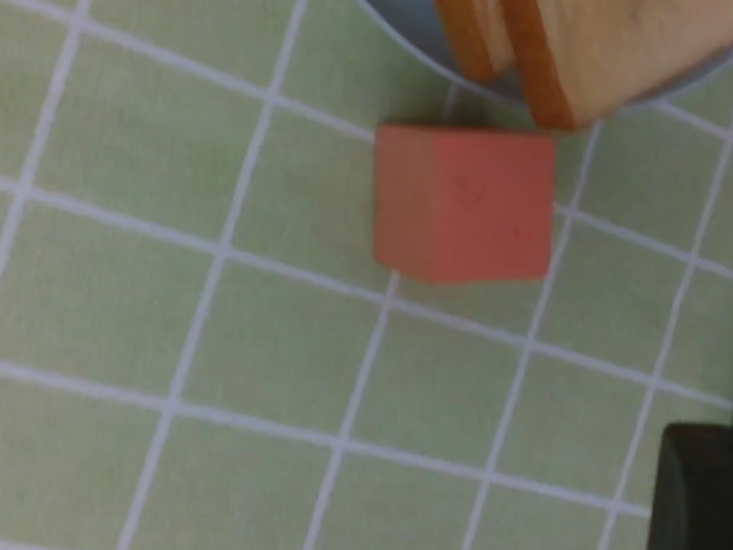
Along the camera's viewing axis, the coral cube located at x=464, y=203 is 25.6 centimetres out.
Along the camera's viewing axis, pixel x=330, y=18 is 27.2 centimetres out.
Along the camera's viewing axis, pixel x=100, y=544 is 26.7 centimetres out.
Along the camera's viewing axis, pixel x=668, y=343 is 33.1 centimetres out.
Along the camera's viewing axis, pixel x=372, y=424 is 29.3 centimetres out.
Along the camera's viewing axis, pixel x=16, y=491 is 25.7 centimetres out.
